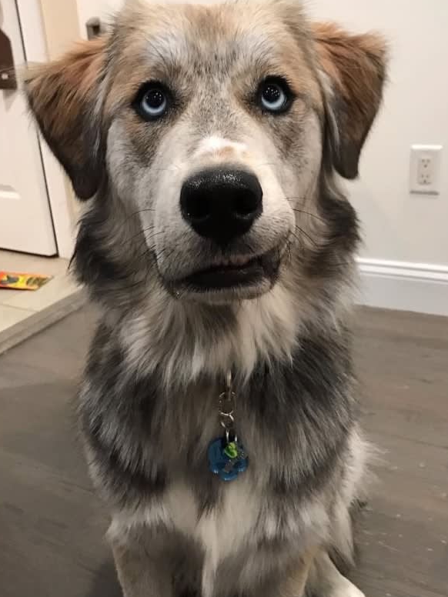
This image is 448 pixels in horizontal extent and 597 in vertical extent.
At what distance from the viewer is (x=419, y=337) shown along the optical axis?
226cm

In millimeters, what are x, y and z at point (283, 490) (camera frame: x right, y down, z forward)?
(92, 296, 1015)

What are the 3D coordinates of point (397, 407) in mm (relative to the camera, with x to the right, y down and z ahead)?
(496, 311, 1884)

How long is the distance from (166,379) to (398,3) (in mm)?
1707

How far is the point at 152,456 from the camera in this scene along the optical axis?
3.32 ft

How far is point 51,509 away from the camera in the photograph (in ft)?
5.12

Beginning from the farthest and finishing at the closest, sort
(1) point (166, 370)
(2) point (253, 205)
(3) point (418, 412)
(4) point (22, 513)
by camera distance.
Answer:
(3) point (418, 412) → (4) point (22, 513) → (1) point (166, 370) → (2) point (253, 205)

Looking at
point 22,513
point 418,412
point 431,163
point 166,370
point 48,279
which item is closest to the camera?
point 166,370

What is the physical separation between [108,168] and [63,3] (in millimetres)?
2061

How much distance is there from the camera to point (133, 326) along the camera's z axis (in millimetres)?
1041

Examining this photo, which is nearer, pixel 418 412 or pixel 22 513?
pixel 22 513

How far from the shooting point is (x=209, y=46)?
0.95 m

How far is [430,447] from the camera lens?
171 centimetres

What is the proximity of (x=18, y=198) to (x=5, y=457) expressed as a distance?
1754 mm

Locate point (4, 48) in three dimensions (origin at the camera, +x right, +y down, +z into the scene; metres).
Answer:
(-0.98, -1.12, 2.88)

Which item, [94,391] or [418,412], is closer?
[94,391]

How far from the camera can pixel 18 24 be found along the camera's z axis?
9.30 feet

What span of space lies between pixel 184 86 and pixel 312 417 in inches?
21.6

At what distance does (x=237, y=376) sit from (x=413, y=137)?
1.56 m

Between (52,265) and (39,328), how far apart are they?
29.1 inches

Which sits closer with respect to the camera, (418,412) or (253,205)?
(253,205)

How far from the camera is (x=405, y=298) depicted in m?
2.46

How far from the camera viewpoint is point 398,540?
144 cm
